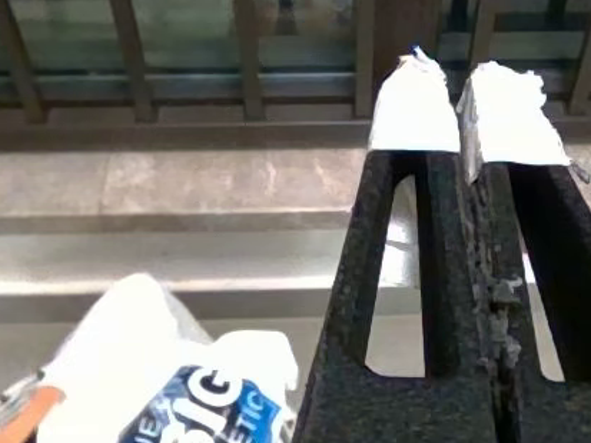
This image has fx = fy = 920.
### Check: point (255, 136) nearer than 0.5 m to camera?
Nope.

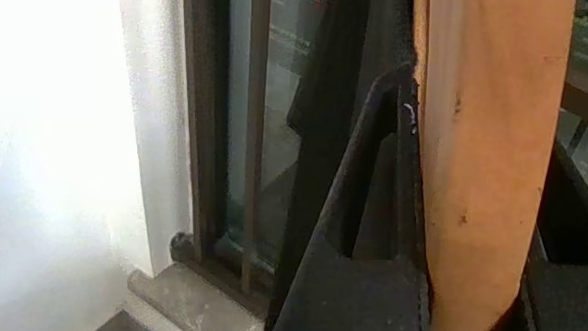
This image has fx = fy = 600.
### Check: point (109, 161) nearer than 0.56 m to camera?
Nope.

